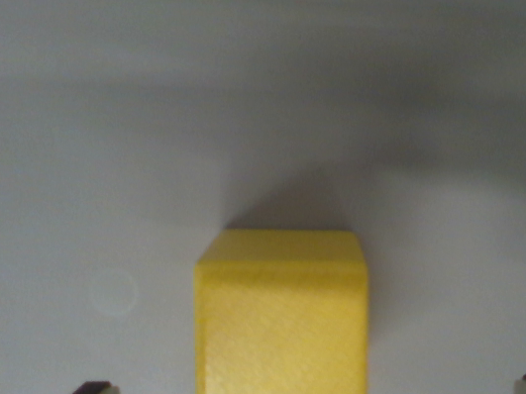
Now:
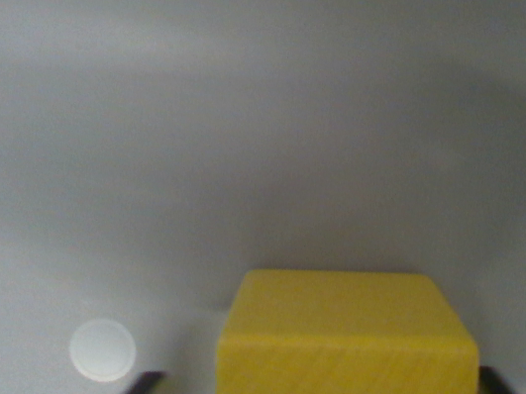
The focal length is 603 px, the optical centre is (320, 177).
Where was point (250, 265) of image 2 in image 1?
[220, 227]
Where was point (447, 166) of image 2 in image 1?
[360, 153]
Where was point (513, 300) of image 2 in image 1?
[411, 248]
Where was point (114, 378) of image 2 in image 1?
[122, 311]
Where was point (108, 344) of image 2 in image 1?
[118, 287]
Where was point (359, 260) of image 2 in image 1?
[299, 222]
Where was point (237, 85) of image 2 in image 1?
[207, 97]
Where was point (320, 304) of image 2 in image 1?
[265, 247]
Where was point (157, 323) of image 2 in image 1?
[153, 270]
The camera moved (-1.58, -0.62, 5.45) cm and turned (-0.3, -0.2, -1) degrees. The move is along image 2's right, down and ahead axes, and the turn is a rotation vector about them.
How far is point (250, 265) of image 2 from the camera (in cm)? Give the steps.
Same point in image 1: (220, 227)
Lens distortion: small
With the camera's turn undone = (220, 227) rotated by (0.3, 0.2, 1) degrees = (221, 222)
Parallax in y = 222 - 265 = -43 px
Pixels from centre = 222 - 177 = 45 px
Depth = (focal length * move down - pixels from centre * move ahead) / parallax = (603 * (-0.62) - 45 * 5.45) / (-43) = (-373.86 - 245.25) / (-43) = -619.11 / (-43) = 14.4 cm
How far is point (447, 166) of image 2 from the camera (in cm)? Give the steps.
Same point in image 1: (360, 153)
Lens distortion: small
With the camera's turn undone = (360, 153) rotated by (0.3, 0.2, 1) degrees = (363, 151)
Parallax in x = 363 - 447 = -84 px
Pixels from centre = 363 - 320 = 43 px
Depth = (focal length * move right - pixels from centre * move ahead) / parallax = (603 * (-1.58) - 43 * 5.45) / (-84) = (-952.74 - 234.35) / (-84) = -1187.09 / (-84) = 14.1 cm
